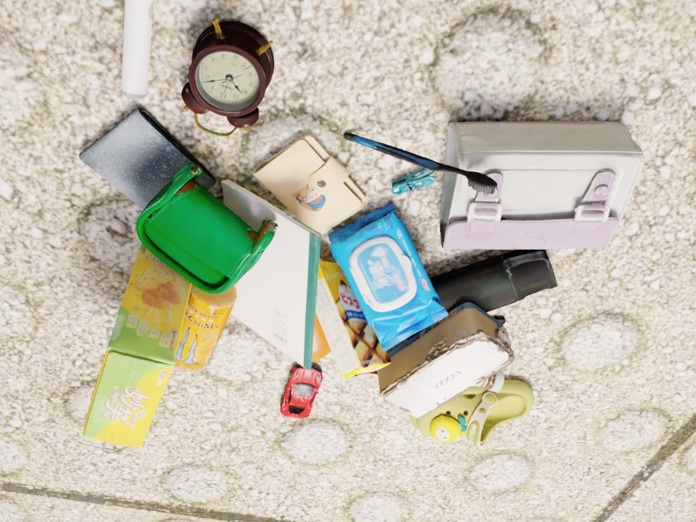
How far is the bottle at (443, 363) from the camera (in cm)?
94.3
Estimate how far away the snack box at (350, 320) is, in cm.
80.7
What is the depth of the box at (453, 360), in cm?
85.0
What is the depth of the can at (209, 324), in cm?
86.8
